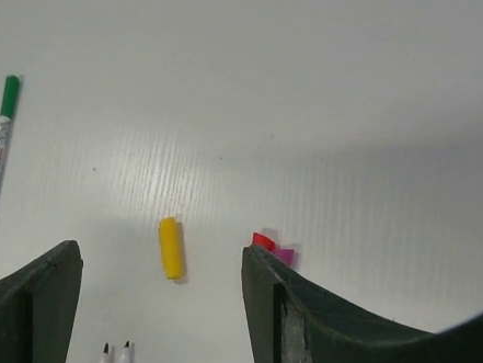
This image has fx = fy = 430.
### If the photo were rotated a quarter turn counterclockwise, would the green cap near (12, 83) end up nearer the bottom or top?
Bottom

### Would a small pan to the left move the green cap near (12, 83) closer to the edge of the picture?
No

